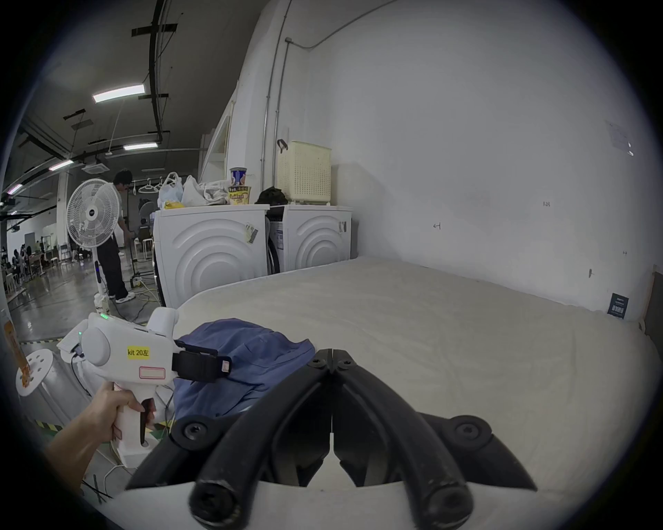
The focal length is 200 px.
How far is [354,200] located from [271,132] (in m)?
1.16

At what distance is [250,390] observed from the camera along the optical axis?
0.846 feet

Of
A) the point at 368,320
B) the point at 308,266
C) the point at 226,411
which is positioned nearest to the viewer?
the point at 226,411

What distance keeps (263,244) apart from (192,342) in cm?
67.4

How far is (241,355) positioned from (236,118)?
2.65 m

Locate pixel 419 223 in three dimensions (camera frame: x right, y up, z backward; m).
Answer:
(0.552, 0.259, -1.130)

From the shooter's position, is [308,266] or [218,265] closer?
[218,265]

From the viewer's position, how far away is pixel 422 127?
962 mm

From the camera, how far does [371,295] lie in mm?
658

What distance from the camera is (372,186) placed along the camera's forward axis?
135.4cm

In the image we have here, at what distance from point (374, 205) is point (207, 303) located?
1.22 m

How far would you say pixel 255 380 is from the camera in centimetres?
27.8

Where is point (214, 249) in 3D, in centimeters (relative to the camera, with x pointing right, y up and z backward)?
(-53.9, 7.2, -80.1)

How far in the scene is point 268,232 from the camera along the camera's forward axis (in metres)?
1.02

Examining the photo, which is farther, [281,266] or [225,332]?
[281,266]

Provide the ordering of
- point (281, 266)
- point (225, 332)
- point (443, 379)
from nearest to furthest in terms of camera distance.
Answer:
1. point (443, 379)
2. point (225, 332)
3. point (281, 266)

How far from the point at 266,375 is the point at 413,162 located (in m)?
1.32

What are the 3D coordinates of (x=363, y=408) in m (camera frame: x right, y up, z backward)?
(0.012, -0.054, -0.061)

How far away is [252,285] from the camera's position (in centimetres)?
74.3

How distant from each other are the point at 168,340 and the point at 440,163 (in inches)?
52.70

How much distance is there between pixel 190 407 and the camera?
0.603 ft

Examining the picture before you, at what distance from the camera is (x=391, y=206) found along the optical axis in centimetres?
126.9

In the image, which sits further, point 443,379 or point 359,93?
point 359,93
